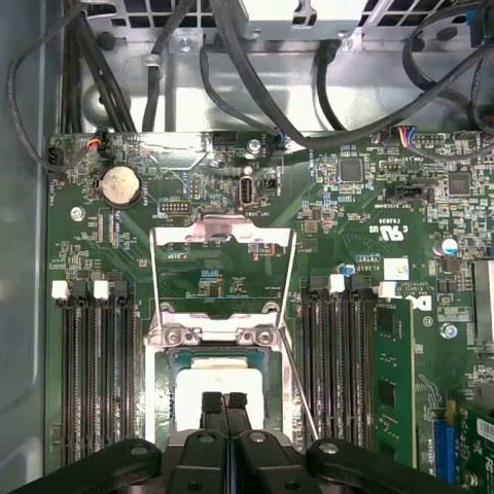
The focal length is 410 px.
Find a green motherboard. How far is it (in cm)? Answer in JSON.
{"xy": [355, 244], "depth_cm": 21.5}
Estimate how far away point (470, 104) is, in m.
0.213
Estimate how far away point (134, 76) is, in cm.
23.9
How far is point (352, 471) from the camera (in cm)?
9.7
